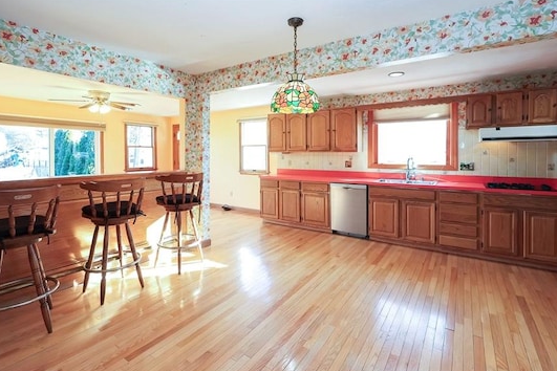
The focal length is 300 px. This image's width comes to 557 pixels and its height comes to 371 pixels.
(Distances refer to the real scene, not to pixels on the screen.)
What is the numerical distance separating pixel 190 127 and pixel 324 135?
7.38ft

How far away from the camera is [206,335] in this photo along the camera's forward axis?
7.02 ft

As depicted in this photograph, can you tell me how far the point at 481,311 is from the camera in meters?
2.43

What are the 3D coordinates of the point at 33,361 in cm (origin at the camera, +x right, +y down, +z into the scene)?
(-151, 108, 189)

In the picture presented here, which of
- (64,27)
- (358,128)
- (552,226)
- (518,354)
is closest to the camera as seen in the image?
(518,354)

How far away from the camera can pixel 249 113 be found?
6376 millimetres

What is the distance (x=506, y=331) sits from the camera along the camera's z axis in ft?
7.08

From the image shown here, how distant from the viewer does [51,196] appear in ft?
6.88

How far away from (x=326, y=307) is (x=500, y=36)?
8.21 ft

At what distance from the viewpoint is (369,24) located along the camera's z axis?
8.22 ft

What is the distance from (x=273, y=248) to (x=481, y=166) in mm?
3130

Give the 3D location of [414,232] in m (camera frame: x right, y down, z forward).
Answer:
(1.86, 0.63, 4.07)

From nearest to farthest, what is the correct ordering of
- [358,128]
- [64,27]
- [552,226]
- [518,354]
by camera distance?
[518,354], [64,27], [552,226], [358,128]

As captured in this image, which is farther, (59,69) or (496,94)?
(496,94)

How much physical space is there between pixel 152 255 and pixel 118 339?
1639 millimetres

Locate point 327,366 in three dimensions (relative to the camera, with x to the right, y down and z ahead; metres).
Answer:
(0.30, 1.09, 1.83)

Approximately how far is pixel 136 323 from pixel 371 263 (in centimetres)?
249

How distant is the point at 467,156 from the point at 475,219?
1.03 metres

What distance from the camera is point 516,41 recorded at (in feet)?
7.00

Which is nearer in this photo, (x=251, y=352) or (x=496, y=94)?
(x=251, y=352)

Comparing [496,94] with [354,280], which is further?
[496,94]

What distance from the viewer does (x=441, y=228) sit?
390 cm

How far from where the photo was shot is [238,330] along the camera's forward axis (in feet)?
7.22
